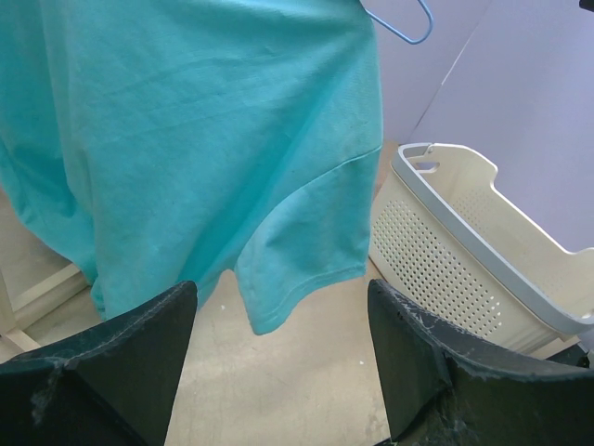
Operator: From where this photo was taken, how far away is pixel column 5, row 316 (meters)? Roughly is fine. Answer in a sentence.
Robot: From the lens, pixel column 5, row 316 is about 0.35 meters away.
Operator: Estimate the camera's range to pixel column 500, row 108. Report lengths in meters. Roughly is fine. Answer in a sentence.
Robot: The range from the camera to pixel column 500, row 108 is 0.89 meters.
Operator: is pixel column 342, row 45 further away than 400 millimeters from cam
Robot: No.
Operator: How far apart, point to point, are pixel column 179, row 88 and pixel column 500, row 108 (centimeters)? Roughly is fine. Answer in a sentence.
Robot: The estimated distance from pixel column 500, row 108 to pixel column 179, row 88 is 91 centimeters.
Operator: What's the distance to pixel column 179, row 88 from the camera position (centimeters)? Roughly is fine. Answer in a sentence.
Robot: Pixel column 179, row 88 lies at roughly 22 centimeters from the camera.
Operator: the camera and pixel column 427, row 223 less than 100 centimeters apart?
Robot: Yes.
